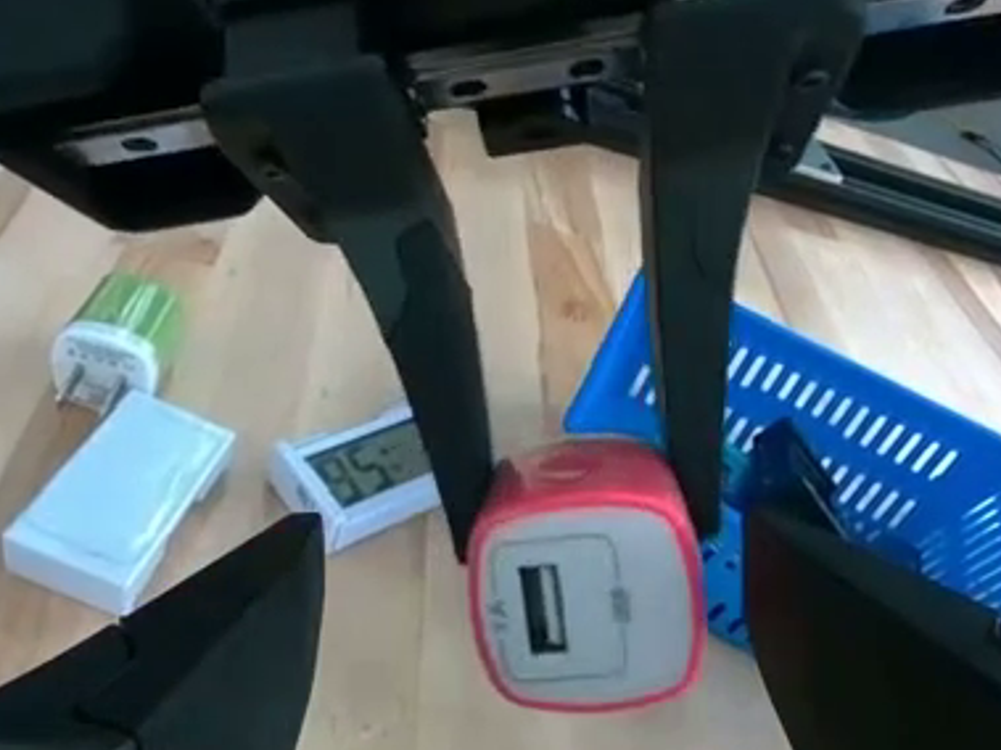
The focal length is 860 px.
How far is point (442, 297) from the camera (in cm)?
12.6
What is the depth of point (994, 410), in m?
0.439
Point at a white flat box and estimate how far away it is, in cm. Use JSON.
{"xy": [125, 503], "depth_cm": 22.8}
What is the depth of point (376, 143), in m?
0.120
